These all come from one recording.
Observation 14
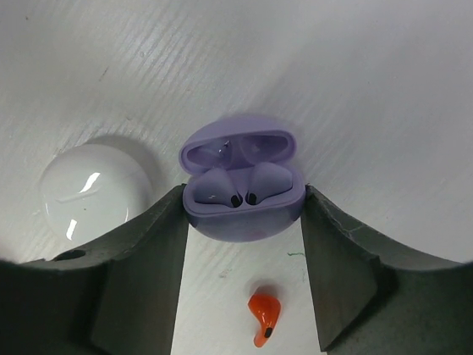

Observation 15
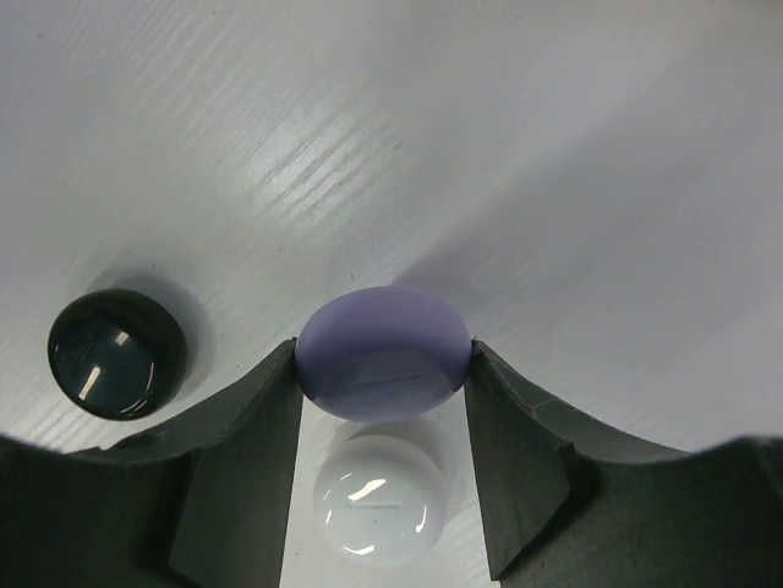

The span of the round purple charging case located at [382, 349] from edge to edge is 47 millimeters.
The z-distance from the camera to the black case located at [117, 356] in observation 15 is 164 millimeters.
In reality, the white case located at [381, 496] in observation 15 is 47 millimeters wide.
